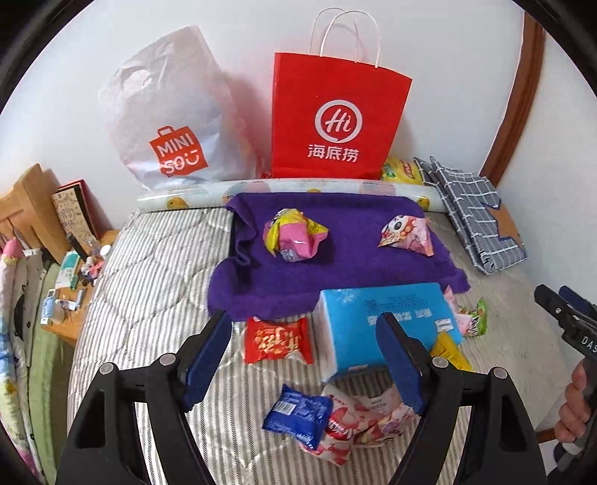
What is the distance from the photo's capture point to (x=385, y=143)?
15.20 inches

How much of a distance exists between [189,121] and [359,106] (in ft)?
0.93

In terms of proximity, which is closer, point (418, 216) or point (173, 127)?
point (173, 127)

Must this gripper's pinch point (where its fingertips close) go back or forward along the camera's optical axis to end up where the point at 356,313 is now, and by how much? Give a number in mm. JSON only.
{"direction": "forward", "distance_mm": 83}

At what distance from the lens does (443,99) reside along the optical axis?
0.40m

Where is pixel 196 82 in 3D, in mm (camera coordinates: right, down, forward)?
(-152, -246, 234)

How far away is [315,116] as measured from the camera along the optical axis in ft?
1.14

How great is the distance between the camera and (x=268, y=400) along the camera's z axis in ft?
0.65

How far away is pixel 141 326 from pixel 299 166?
0.38 m

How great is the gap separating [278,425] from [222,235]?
11.21 inches

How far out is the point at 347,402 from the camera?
0.18 meters

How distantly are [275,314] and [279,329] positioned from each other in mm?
22

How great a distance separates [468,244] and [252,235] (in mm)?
418

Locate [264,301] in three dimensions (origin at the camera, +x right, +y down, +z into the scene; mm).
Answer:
(-40, 51, 239)

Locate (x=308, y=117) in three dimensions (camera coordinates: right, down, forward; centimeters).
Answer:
(1.0, -23.5, 34.6)

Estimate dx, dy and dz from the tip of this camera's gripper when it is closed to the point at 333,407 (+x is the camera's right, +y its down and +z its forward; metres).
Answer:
(0.028, 0.105, 0.044)

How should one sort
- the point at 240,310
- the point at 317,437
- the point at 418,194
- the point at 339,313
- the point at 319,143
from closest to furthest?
the point at 317,437 → the point at 339,313 → the point at 240,310 → the point at 319,143 → the point at 418,194

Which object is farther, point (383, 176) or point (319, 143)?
point (383, 176)

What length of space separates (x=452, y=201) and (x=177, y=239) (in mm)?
546

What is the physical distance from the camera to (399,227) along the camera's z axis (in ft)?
1.12

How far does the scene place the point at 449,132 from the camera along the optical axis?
0.47 metres

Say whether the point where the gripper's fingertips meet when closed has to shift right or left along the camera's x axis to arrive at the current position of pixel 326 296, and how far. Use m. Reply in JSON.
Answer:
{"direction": "right", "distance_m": 0.024}

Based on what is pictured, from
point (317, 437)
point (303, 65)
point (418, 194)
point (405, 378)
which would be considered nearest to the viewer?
point (405, 378)

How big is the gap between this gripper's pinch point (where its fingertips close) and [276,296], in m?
0.12

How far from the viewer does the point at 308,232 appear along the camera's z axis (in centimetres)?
29.0

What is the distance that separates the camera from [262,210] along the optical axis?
1.253 feet
